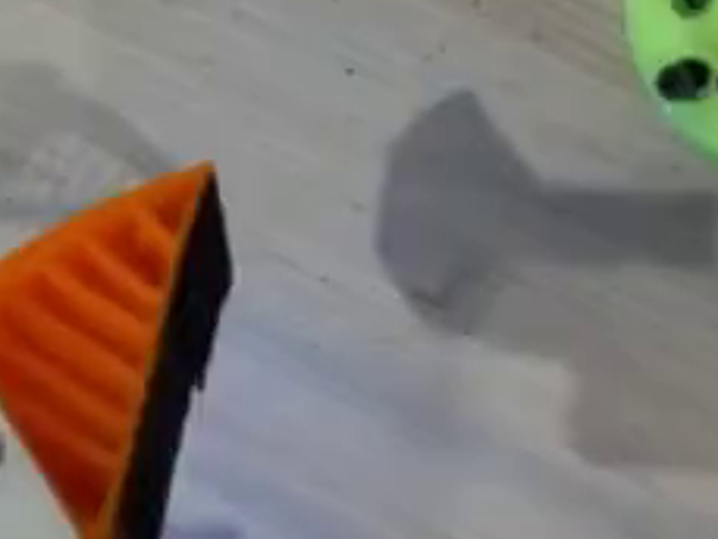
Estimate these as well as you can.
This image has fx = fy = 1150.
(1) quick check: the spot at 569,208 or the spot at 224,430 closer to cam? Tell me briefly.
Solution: The spot at 569,208 is closer to the camera.
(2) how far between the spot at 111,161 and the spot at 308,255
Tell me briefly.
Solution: About 64 mm.
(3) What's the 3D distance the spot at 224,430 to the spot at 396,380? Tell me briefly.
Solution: Looks like 55 mm.
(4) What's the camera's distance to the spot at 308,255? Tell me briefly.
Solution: Estimated at 324 mm.
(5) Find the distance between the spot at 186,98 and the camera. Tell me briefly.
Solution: It's 326 mm away.
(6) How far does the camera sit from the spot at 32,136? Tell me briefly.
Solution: It's roughly 344 mm from the lens.
